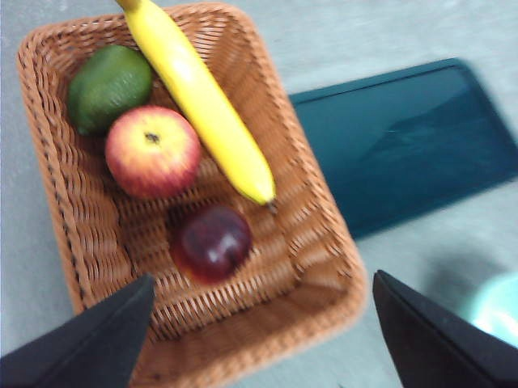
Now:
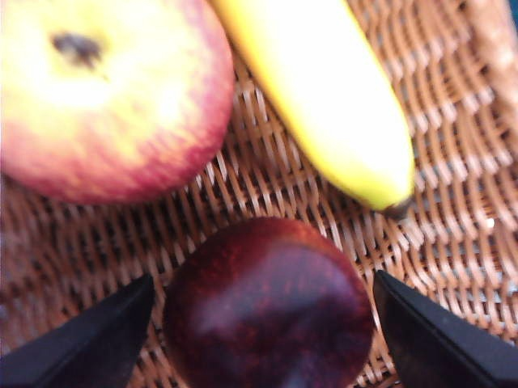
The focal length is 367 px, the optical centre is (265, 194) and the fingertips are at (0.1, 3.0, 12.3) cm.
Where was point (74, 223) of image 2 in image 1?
[129, 217]
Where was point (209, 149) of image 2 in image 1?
[190, 173]
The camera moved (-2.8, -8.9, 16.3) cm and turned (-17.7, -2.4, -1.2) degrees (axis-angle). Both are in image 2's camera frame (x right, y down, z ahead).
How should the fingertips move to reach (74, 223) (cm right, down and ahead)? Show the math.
Same point in image 1: (129, 217)
Lens distortion: small
Without the rotation = (129, 217) rotated by (17.7, 2.4, 1.2) degrees = (143, 99)
Disparity in y = 99 − 223 = -124 px
Pixels from centre = 99 − 194 = -95 px
Depth = (focal length × move down − pixels from centre × move ahead) / disparity = (367 × (-8.9) − (-95) × 16.3) / (-124) = (-3266.3 − (-1548.5)) / (-124) = -1717.8 / (-124) = 13.9 cm
Right of the camera = (x − centre x) × depth / focal length = (74 − 265) × 13.9 / 367 = -7.2 cm
Down from the camera = (y − centre y) × depth / focal length = (223 − 194) × 13.9 / 367 = 1.1 cm
Offset = (right, down, depth) − fingertips = (-7.2, 1.1, 13.9) − (0.1, 3.0, 12.3) = (-7.3, -1.9, 1.6) cm
Between the fingers? no
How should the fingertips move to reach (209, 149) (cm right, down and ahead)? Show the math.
Same point in image 1: (190, 173)
Lens distortion: small
Without the rotation = (190, 173) rotated by (17.7, 2.4, 1.2) degrees = (203, 52)
Disparity in y = 52 − 149 = -97 px
Pixels from centre = 52 − 194 = -142 px
Depth = (focal length × move down − pixels from centre × move ahead) / disparity = (367 × (-8.9) − (-142) × 16.3) / (-97) = (-3266.3 − (-2314.6)) / (-97) = -951.7 / (-97) = 9.8 cm
Right of the camera = (x − centre x) × depth / focal length = (209 − 265) × 9.8 / 367 = -1.5 cm
Down from the camera = (y − centre y) × depth / focal length = (149 − 194) × 9.8 / 367 = -1.2 cm
Offset = (right, down, depth) − fingertips = (-1.5, -1.2, 9.8) − (0.1, 3.0, 12.3) = (-1.6, -4.2, -2.5) cm
Between the fingers? no
